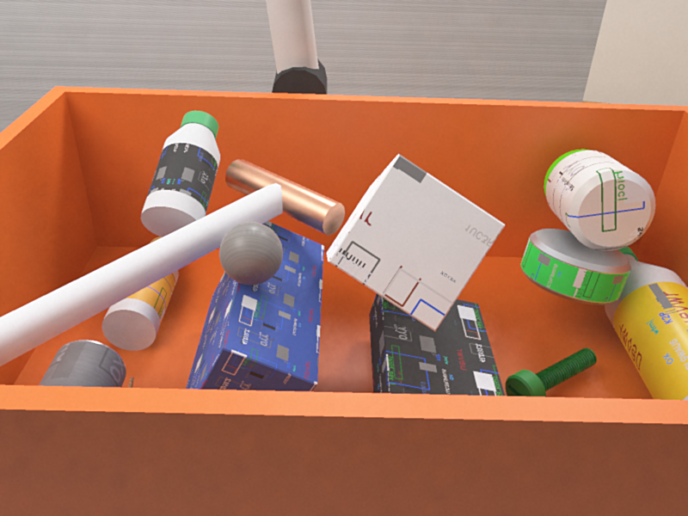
- camera depth of the surface at (500, 186) (cm): 63.6
- direct distance the can at (574, 267)–the jar at (599, 199) (cm): 6.1
- estimated 3D distance, the hammer at (166, 256) to the surface at (500, 186) (cm): 35.0
- the bottle at (183, 176) camera distance (cm): 48.0
